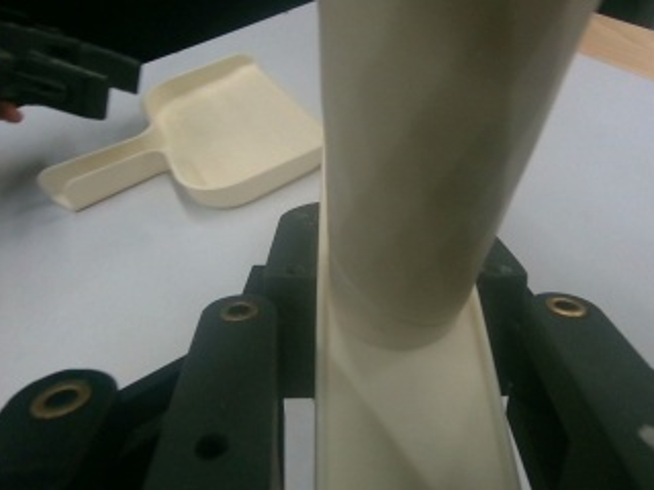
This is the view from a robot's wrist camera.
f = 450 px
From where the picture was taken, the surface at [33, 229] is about 296 mm away.
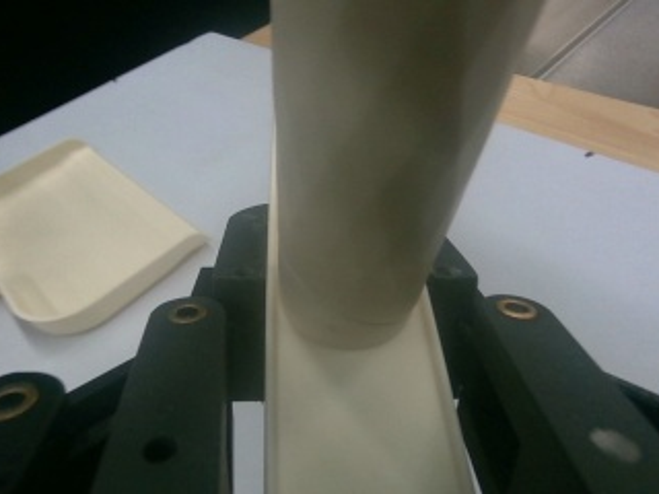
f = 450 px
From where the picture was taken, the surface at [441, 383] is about 74 mm away.
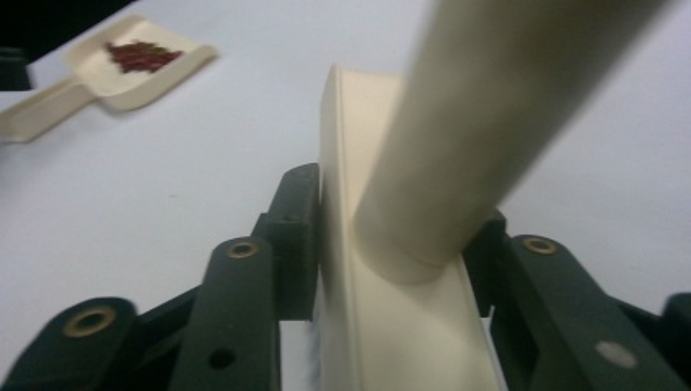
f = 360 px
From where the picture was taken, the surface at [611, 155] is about 169 mm away.
